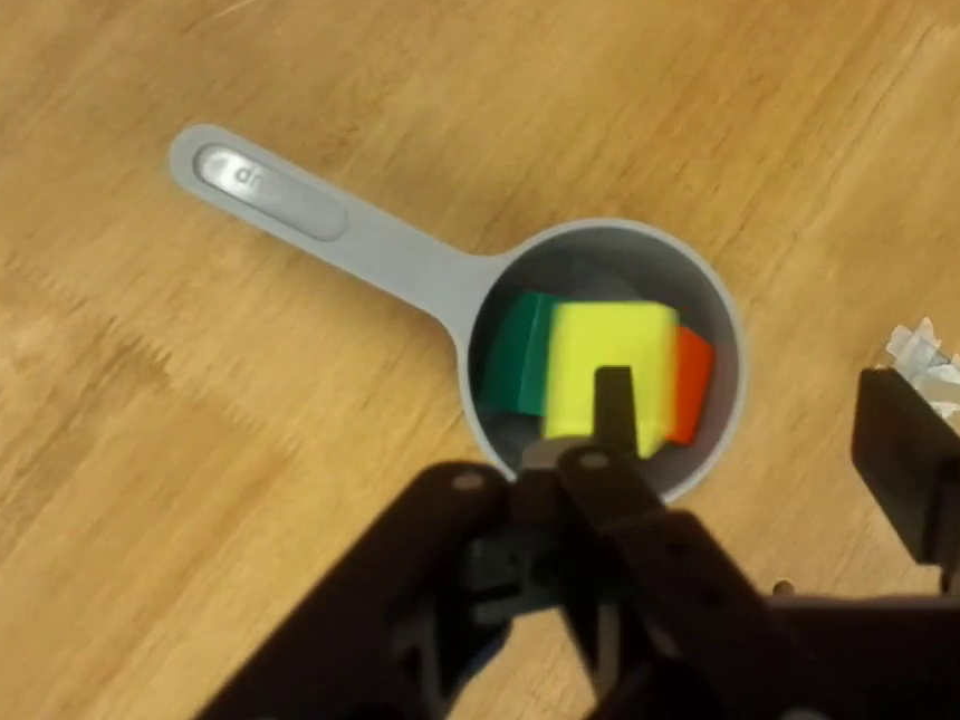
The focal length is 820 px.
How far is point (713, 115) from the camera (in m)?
0.308
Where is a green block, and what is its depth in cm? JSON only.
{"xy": [515, 356], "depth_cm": 25.2}
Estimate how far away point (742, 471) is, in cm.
31.0
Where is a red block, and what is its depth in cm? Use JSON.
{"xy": [692, 386], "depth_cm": 25.4}
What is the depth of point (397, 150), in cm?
27.6
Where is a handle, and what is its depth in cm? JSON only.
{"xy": [372, 242], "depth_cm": 21.7}
